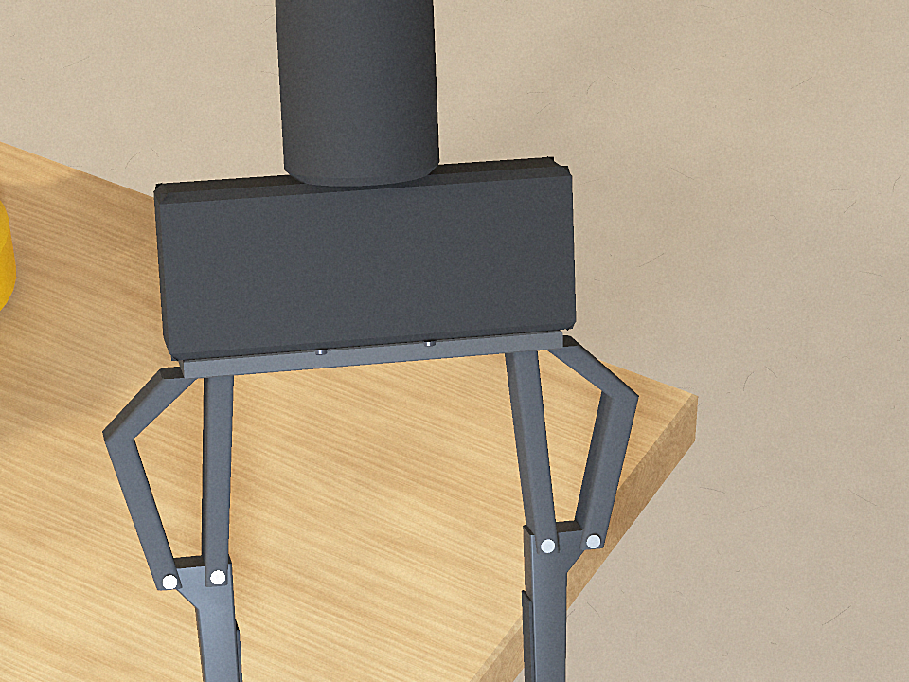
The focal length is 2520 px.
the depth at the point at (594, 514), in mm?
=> 808
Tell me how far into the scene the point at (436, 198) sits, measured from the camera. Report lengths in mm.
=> 772
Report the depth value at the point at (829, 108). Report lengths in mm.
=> 2663
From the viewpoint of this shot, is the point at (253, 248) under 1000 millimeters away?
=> Yes
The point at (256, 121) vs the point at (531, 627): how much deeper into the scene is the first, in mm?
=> 1841
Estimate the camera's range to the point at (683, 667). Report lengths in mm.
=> 2061
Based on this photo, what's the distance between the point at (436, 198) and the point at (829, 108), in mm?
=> 1944
